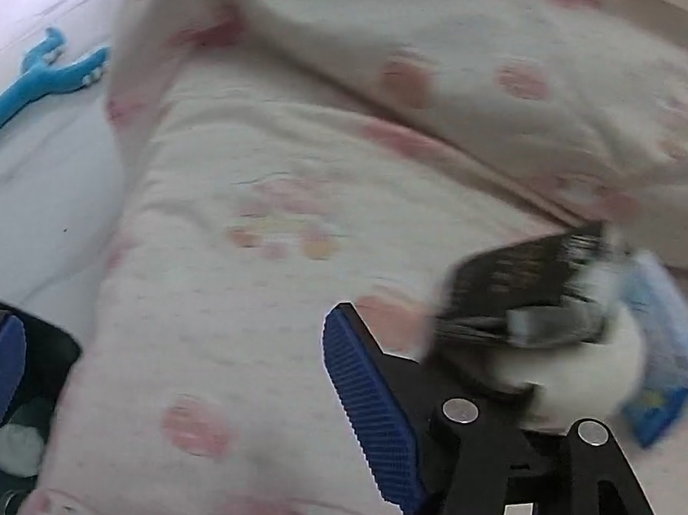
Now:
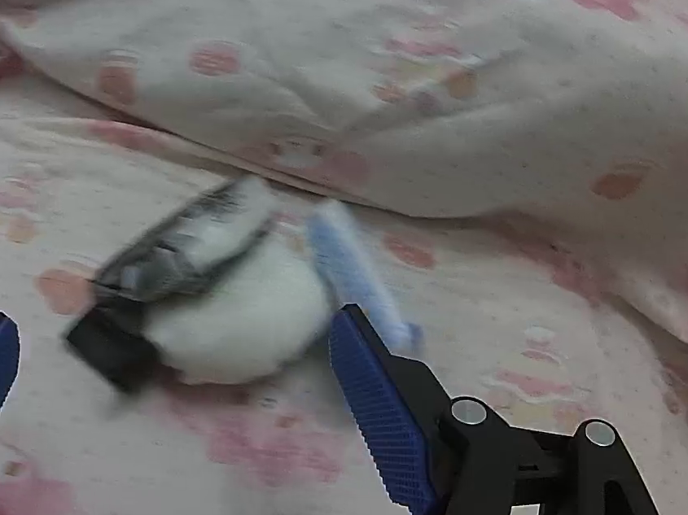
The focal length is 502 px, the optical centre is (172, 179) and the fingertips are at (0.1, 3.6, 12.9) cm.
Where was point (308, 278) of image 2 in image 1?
[632, 326]
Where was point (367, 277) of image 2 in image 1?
out of view
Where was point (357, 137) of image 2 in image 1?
[639, 185]
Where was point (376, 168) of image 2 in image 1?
[647, 216]
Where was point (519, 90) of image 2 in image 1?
out of view
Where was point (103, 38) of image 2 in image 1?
[389, 29]
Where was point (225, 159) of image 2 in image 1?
[508, 185]
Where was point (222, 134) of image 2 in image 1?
[516, 159]
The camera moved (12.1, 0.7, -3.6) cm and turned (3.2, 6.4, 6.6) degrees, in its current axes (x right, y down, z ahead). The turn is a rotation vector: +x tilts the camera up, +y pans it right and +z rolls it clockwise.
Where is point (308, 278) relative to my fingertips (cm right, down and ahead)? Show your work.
Match in image 1: (632, 326)
Lens distortion: too large to triangulate
Depth ≈ 17.6 cm
Right of the camera ≈ 5.0 cm
Down from the camera ≈ 3.6 cm
Offset = (right, down, depth) − fingertips = (5.0, 3.6, 17.6) − (0.1, 3.6, 12.9) = (4.9, 0.0, 4.7) cm
Between the fingers? no
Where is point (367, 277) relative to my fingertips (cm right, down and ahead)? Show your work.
Match in image 1: out of view, so can't triangulate
Depth ≈ 15.9 cm
Right of the camera ≈ 6.6 cm
Down from the camera ≈ 3.3 cm
Offset = (right, down, depth) − fingertips = (6.6, 3.3, 15.9) − (0.1, 3.6, 12.9) = (6.5, -0.3, 3.0) cm
Between the fingers? no
